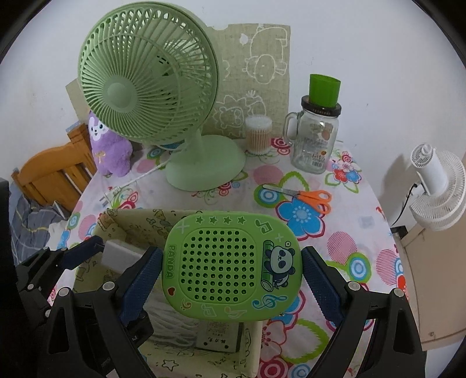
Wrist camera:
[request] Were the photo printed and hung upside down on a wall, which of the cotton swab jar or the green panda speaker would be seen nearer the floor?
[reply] the cotton swab jar
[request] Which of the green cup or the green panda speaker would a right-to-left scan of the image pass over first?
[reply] the green cup
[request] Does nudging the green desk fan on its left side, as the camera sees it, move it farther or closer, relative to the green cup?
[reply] closer
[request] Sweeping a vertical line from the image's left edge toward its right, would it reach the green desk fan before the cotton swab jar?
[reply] yes
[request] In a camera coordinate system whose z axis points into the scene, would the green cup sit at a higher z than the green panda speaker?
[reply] yes
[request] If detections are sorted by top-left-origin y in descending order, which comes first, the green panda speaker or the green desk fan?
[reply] the green panda speaker
